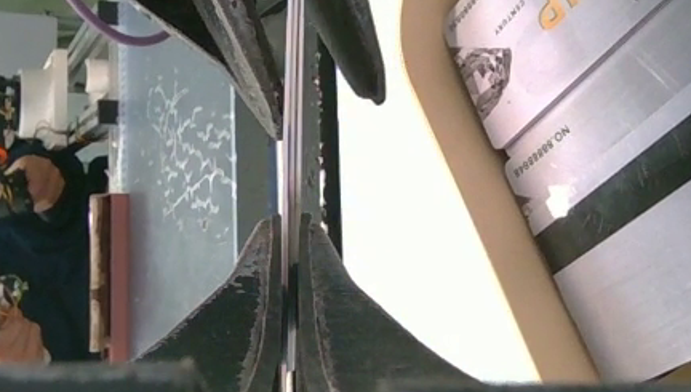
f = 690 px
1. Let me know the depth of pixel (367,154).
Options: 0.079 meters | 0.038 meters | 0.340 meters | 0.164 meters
0.340 meters
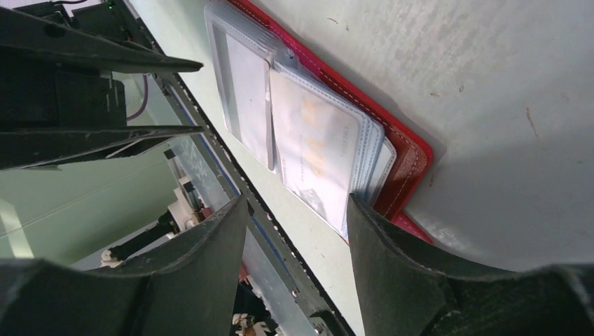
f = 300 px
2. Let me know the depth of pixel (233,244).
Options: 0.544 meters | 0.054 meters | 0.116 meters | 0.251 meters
0.116 meters
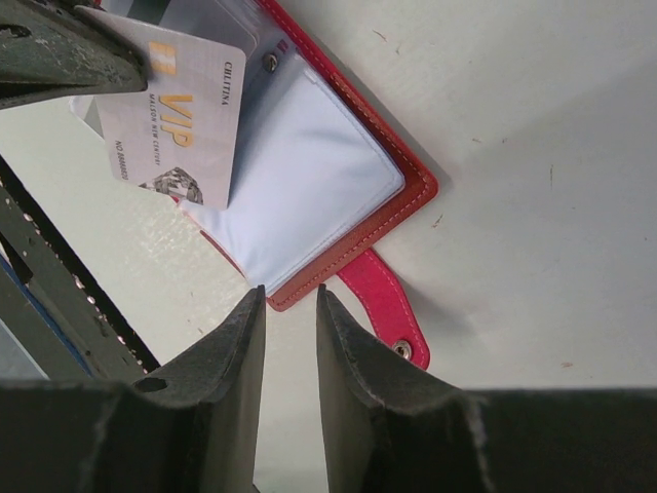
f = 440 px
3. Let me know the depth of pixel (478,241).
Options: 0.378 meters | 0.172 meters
0.172 meters
